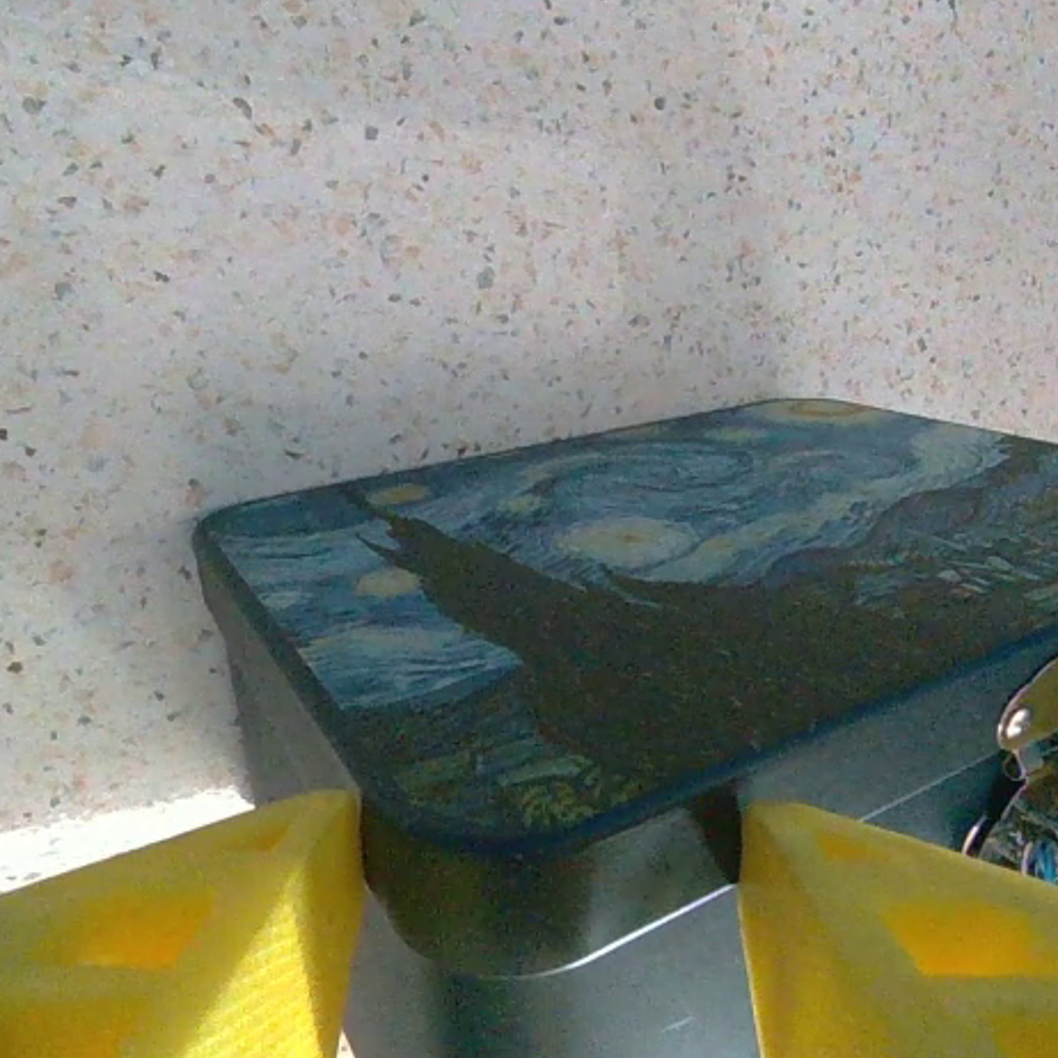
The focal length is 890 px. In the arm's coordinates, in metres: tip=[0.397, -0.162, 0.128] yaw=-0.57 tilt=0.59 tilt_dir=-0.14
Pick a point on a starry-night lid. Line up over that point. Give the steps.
Starry-night lid: pixel (546, 635)
Going straight down, the gripper lands at: (545, 846)
Offset right in the picture ≈ 0.016 m
Offset up in the picture ≈ 0.012 m
Picture right, in the arm's axes = (cos(yaw), sin(yaw)) = (cos(-0.57), sin(-0.57)) = (0.842, -0.540)
Picture up, in the arm's axes = (-sin(yaw), cos(yaw)) = (0.540, 0.842)
Move = offset right · picture right + offset up · picture up = 0.016 · (0.842, -0.540) + 0.012 · (0.540, 0.842) = (0.020, 0.001) m
Goal = tip + move = (0.397, -0.162) + (0.020, 0.001) = (0.417, -0.161) m
Length of the move = √(0.020² + 0.001²) = 0.02002 m
Already lined up (within 0.02 m)? 0.02002 ≥ 0.02, so no
